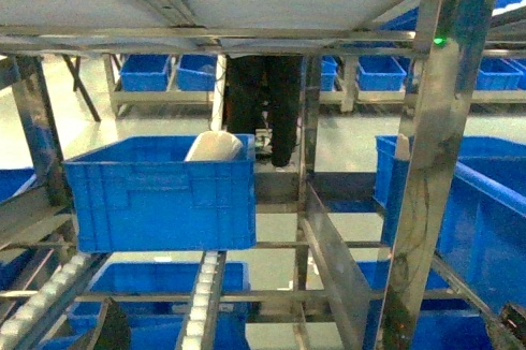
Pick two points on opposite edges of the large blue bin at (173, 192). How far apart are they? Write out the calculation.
Real size ≈ 30.6 cm
Edges: (74, 195), (254, 191)
Apparent size = √((254 - 74)² + (195 - 191)²) = 180 px
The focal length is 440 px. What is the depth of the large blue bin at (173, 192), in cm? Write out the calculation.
Depth = focal length × real size / apparent size = 440 × 30.6 / 180 = 74.8 cm
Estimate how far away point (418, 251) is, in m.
0.383
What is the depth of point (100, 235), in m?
0.755
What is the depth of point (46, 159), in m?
1.068
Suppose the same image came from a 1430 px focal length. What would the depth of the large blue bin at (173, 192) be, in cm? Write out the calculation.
Depth = focal length × real size / apparent size = 1430 × 30.6 / 180 = 243.1 cm
